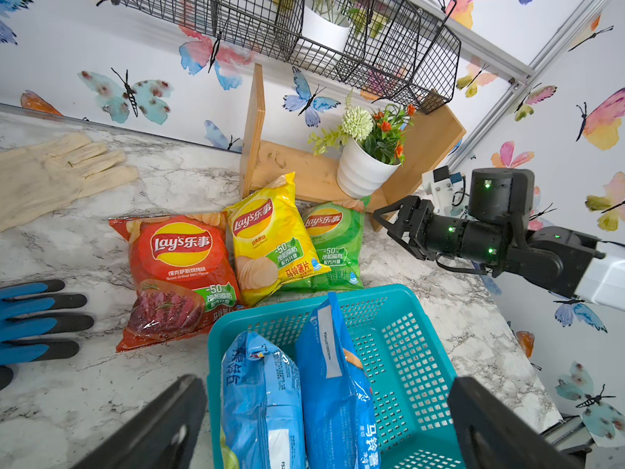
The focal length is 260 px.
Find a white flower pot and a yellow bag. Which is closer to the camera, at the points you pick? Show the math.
White flower pot: at (363, 173), depth ≈ 54.5 cm
Yellow bag: at (277, 259), depth ≈ 41.3 cm
Depths: 41.3 < 54.5
Closer to the camera: yellow bag
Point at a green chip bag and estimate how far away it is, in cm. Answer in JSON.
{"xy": [334, 222], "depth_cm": 49.5}
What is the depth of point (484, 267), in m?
0.350
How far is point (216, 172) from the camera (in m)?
0.592
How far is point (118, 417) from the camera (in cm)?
31.5
